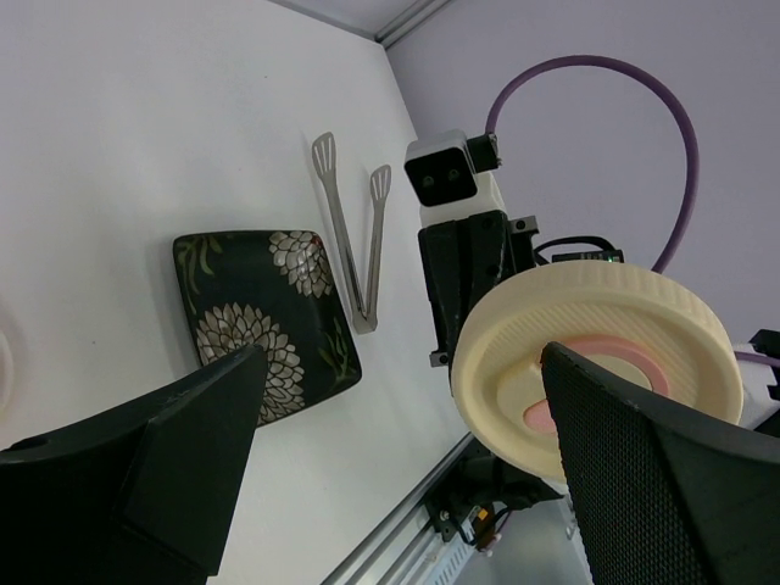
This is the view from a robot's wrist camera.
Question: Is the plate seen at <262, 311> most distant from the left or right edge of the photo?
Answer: right

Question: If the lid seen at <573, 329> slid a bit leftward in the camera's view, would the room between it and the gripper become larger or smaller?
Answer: smaller

